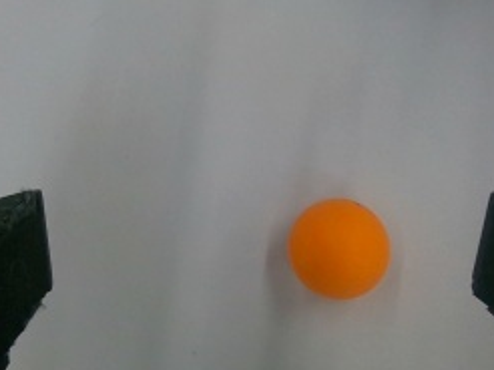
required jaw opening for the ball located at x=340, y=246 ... 4 centimetres
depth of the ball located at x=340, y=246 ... 16 centimetres
